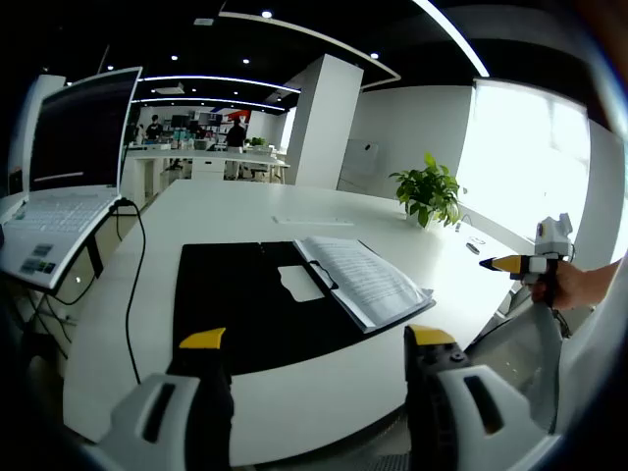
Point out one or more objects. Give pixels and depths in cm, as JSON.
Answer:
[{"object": "green potted plant", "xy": [429, 191], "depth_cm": 86.5}]

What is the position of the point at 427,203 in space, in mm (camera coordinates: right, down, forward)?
(523, -153, 873)

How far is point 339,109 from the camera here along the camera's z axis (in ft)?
8.895

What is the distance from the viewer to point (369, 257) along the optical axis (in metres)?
0.518

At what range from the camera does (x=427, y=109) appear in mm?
2388

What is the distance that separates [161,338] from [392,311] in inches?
14.45

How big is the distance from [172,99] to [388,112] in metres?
6.418

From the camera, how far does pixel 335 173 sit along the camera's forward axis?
3216 millimetres

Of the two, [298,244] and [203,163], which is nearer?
[298,244]

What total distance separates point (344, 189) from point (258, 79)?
11.592 feet

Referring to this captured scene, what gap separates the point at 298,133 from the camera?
288.7cm

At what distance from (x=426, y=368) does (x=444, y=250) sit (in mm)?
821

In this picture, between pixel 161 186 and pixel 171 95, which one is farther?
pixel 171 95

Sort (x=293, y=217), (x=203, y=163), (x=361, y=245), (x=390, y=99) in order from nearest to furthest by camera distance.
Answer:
(x=361, y=245) < (x=293, y=217) < (x=203, y=163) < (x=390, y=99)

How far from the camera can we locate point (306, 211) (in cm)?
79.9

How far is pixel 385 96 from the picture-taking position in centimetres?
309.7

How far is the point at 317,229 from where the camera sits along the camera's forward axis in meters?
0.654

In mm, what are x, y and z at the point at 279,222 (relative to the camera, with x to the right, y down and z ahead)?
(-118, -43, 641)
